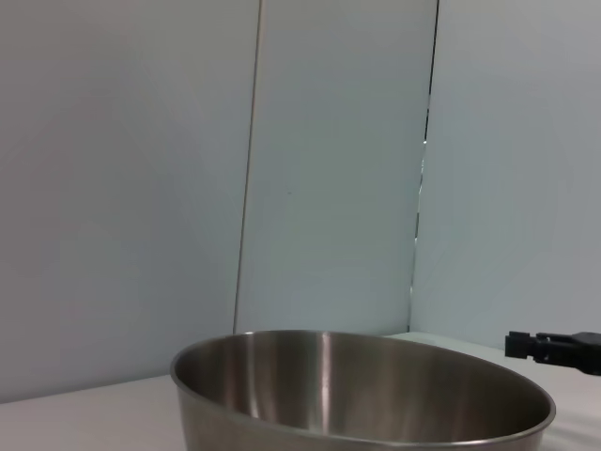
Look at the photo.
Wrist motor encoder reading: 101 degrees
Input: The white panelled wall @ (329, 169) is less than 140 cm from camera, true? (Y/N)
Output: Y
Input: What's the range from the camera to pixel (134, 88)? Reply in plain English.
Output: Pixel (134, 88) is at a depth of 55.3 cm.
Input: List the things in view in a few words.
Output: Bowl, pale panels, white surface, dark object
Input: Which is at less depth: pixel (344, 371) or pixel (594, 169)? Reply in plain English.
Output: Looking at pixel (344, 371) and pixel (594, 169), what sits nearer the lens is pixel (344, 371).
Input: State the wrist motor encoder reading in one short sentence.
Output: The wrist motor encoder reads 101 degrees.
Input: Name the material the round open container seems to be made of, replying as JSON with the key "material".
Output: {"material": "metal"}
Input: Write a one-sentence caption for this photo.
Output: A shiny bowl sits on a white surface in front of pale panels, with a dark object at the right edge.
